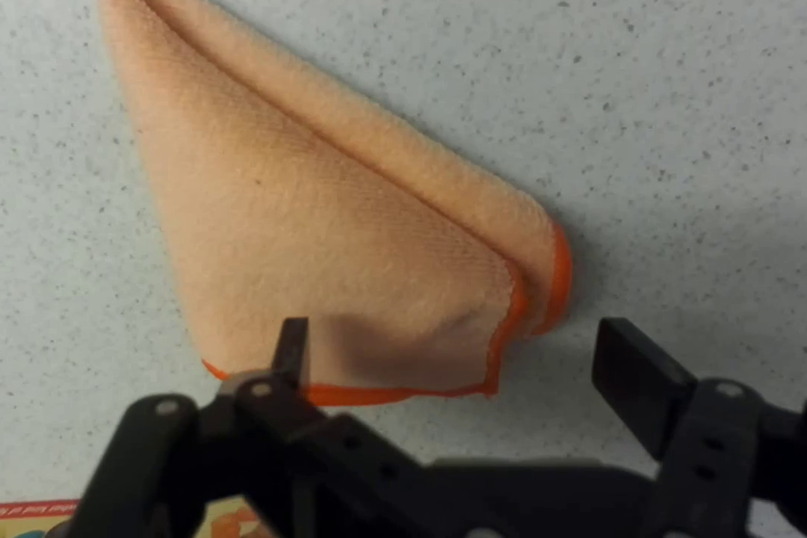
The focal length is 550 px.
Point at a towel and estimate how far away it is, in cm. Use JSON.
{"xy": [335, 225], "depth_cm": 16.9}
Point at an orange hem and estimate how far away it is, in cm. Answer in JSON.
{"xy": [560, 286], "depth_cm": 17.5}
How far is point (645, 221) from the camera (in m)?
0.192
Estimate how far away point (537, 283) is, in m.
0.174
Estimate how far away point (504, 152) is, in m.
0.189
